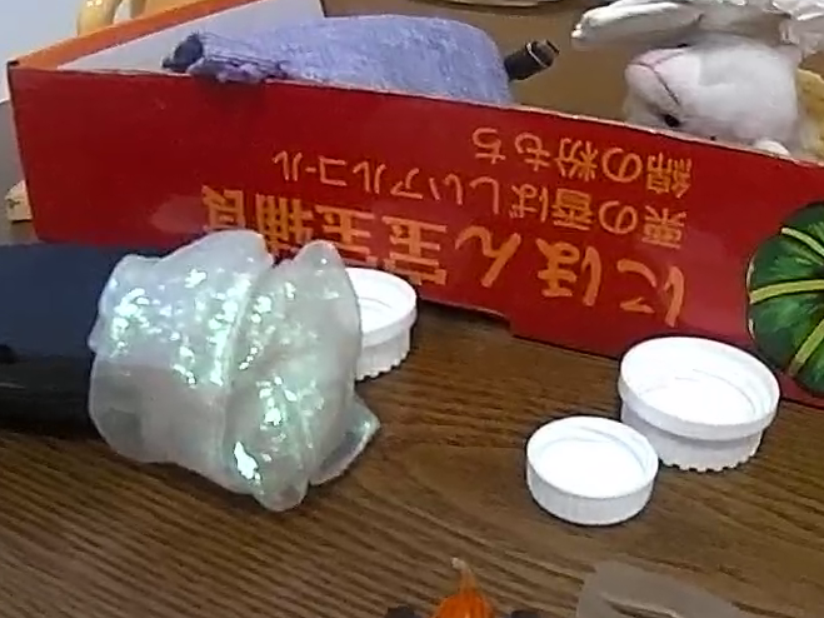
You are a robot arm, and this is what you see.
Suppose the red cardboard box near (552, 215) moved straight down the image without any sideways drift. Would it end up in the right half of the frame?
Yes.
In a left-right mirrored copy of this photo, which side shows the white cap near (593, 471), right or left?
Left.
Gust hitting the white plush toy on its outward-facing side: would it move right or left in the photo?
Left.
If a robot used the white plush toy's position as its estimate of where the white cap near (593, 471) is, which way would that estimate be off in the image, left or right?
Right.
